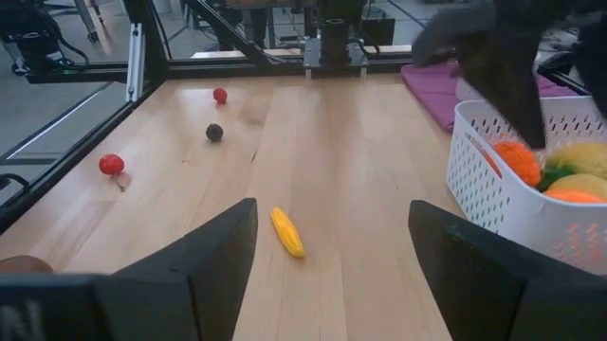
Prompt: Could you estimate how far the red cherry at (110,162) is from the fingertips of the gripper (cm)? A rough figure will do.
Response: Estimated at 35 cm.

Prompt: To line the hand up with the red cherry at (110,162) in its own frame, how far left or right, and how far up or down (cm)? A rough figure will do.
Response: It's 24 cm to the left and 7 cm down in the gripper's frame.

